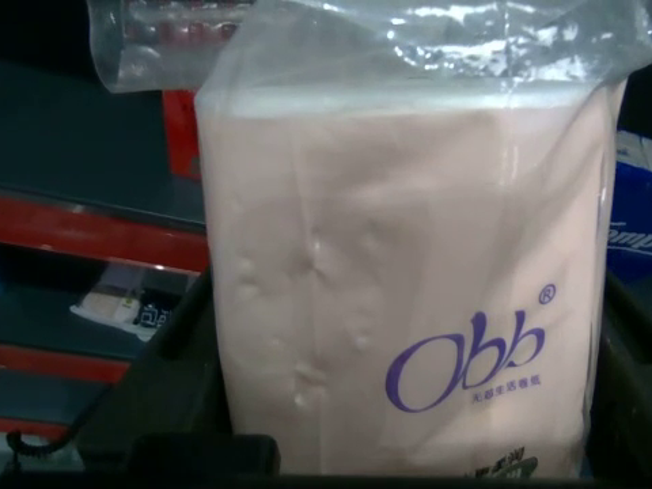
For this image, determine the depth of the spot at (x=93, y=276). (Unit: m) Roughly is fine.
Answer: 0.76
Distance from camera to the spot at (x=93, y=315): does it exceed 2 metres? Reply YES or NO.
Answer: NO
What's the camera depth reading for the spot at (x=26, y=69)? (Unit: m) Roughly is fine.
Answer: 0.43
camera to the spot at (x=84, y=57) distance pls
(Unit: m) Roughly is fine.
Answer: 0.43
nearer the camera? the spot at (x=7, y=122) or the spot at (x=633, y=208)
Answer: spot at (x=633, y=208)
